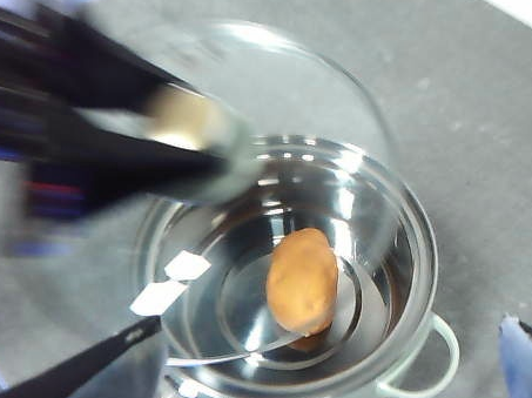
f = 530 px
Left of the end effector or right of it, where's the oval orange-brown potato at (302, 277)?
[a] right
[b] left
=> b
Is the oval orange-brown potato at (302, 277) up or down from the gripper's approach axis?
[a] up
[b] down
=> b
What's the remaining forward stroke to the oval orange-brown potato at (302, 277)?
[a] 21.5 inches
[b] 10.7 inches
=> b
